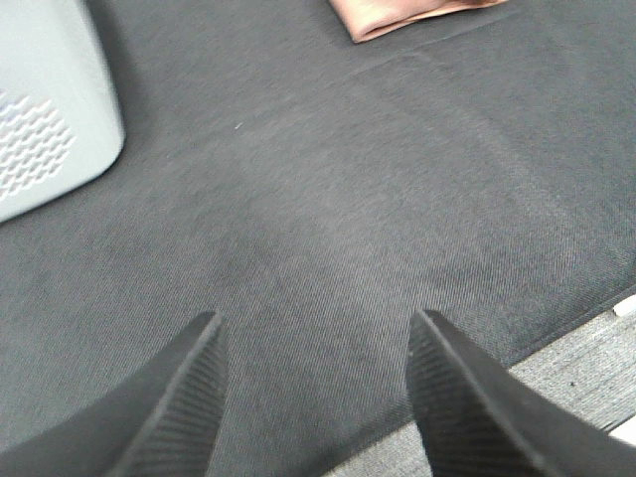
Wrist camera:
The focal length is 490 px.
the spot at (201, 173) vs the basket at (49, 110), which is further away
the spot at (201, 173)
how far away is the spot at (418, 210) from the camera in this shot
Report lengths in cm. Round it.
approximately 40 cm
For the log: distance between the basket at (49, 110) and the spot at (236, 181) (cm)? Round it.
approximately 15 cm
Which sits further from the lens, the spot at (434, 351) or the spot at (55, 116)?
the spot at (55, 116)
What's the spatial distance between the spot at (201, 173) and the spot at (418, 210) (cm)? Round it.
approximately 19 cm
